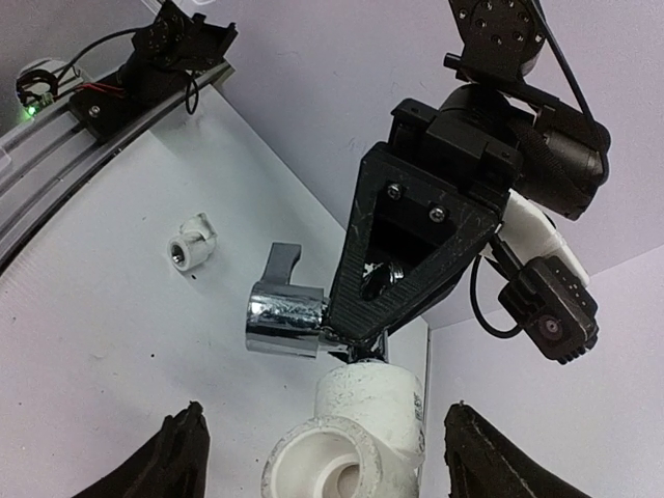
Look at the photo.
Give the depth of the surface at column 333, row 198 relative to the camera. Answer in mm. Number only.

661

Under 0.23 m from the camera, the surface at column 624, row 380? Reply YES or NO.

NO.

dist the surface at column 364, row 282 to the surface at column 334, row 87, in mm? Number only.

464

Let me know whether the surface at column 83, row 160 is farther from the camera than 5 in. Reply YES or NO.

YES.

